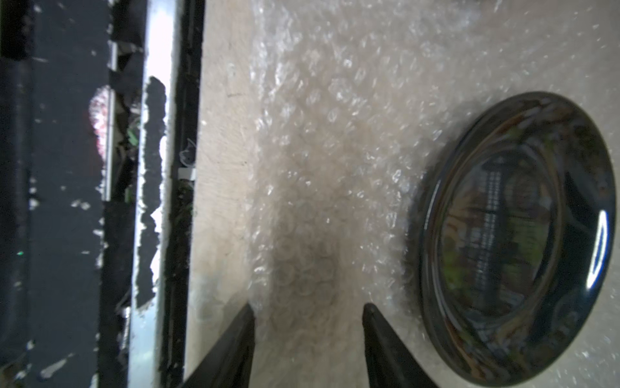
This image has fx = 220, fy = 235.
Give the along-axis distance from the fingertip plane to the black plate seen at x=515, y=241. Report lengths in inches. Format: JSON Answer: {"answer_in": 1.9}
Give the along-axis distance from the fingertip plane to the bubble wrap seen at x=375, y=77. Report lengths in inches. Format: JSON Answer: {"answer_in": 2.1}
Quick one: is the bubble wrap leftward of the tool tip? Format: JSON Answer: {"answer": false}
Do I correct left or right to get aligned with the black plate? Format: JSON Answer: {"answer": "right"}
